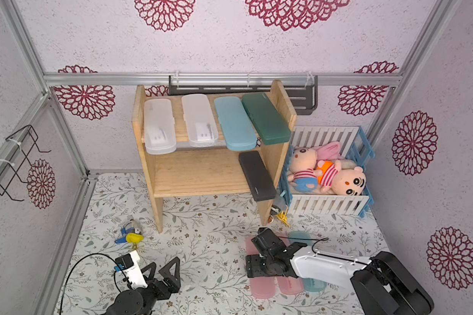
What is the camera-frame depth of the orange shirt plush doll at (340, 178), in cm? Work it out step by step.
Opposite edges: (340, 162), (340, 195)
Actual size ≈ 12.6 cm
Size in pixels = 195 − 162 = 33 px
Focal length ≈ 290 px
Distance from the camera = focal length × actual size ÷ size in pixels = 290 × 12.6 ÷ 33 = 110.7 cm
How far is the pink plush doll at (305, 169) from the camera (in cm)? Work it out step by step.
Opposite edges: (305, 147), (305, 191)
Actual size ≈ 16.8 cm
Size in pixels = 191 − 147 = 44 px
Distance from the camera = focal length × actual size ÷ size in pixels = 290 × 16.8 ÷ 44 = 110.7 cm
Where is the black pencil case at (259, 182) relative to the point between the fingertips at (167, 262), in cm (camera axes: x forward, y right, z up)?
12.0, 27.2, 22.0
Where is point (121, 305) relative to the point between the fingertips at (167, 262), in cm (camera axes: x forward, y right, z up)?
-20.3, -6.4, -4.1
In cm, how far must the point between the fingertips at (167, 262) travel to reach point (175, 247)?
23.7
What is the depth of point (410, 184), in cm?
95.7
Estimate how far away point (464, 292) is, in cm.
75.5
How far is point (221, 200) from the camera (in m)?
1.14
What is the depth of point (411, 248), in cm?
94.4
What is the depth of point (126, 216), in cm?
109.1
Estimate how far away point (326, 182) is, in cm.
106.7
